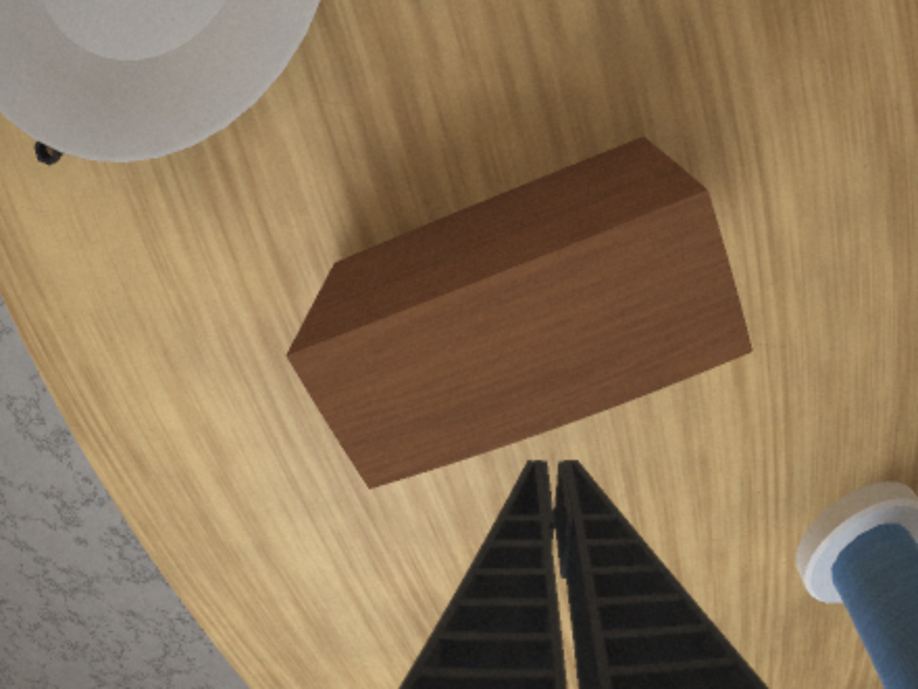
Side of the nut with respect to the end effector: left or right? left
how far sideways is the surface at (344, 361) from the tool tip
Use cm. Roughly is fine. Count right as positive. -6
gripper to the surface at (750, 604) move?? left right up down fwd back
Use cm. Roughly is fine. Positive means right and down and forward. 16, 24, 17
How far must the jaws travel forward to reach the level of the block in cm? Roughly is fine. 7
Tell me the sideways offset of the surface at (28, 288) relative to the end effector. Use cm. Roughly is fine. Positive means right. -25
